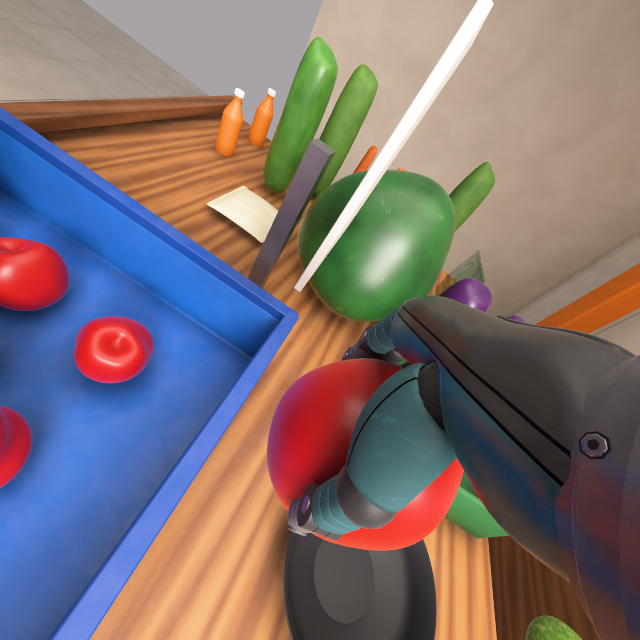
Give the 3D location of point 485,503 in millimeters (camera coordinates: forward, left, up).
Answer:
(64, -36, -40)

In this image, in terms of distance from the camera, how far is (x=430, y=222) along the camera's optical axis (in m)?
0.65

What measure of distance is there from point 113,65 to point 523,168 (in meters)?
3.85

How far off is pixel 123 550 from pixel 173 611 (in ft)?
0.70

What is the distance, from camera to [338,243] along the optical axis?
2.212ft

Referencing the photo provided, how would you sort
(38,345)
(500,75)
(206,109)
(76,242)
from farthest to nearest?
(500,75) → (206,109) → (76,242) → (38,345)

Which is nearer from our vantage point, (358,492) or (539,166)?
(358,492)

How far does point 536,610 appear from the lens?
3.421ft

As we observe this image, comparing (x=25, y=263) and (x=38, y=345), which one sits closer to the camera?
(x=25, y=263)

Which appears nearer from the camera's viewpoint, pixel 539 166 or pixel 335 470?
pixel 335 470

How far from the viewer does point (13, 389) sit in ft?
1.37

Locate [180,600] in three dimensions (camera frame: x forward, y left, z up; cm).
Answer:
(39.2, 18.7, -37.6)

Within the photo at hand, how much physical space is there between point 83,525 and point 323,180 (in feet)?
4.05

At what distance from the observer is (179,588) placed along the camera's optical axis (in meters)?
0.40

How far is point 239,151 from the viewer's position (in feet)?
4.01

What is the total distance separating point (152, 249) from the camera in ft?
1.78

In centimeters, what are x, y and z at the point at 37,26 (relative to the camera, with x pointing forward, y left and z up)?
(254.0, 245.5, 255.0)

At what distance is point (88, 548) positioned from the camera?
365 millimetres

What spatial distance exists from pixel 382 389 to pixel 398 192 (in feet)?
2.13

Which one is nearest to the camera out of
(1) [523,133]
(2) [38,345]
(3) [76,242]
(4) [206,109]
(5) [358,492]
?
(5) [358,492]

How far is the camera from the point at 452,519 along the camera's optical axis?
65.3 cm

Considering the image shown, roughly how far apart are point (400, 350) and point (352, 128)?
3.956ft

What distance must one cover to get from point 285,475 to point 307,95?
1054mm
